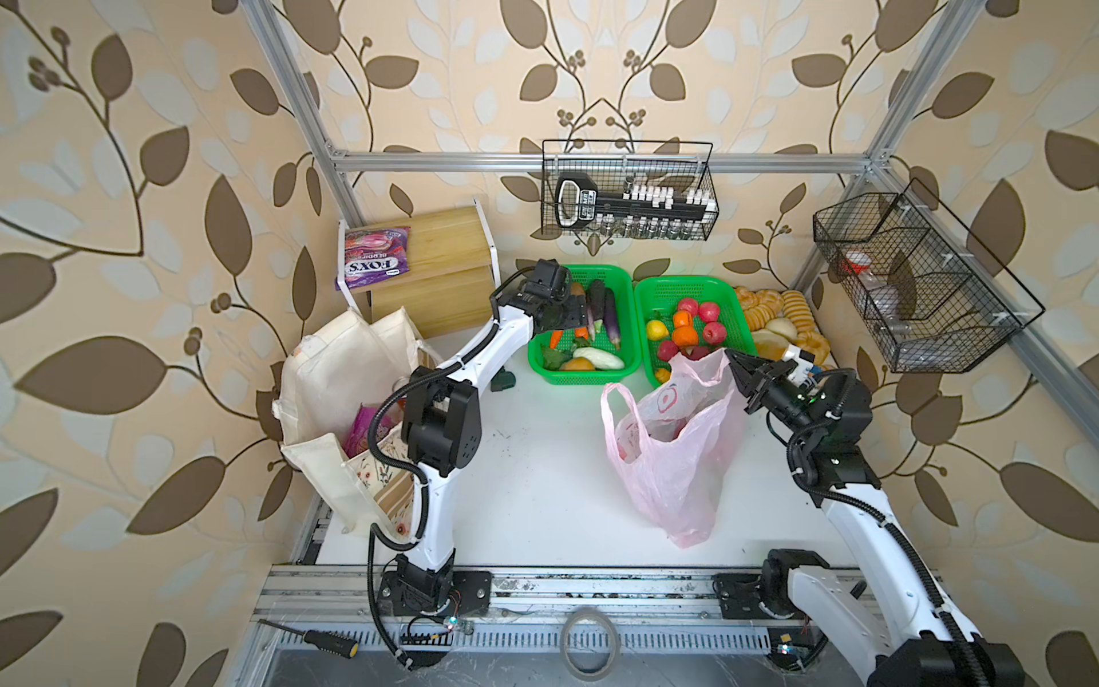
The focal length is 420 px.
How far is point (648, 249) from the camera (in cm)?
113.4
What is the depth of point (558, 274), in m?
0.764
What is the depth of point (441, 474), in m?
0.573
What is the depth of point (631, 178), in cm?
80.8
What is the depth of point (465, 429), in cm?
54.6
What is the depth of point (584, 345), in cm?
109.6
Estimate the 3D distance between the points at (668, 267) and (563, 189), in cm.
47.1
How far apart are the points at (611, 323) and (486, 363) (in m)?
0.591
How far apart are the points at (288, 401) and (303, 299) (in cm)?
23.7
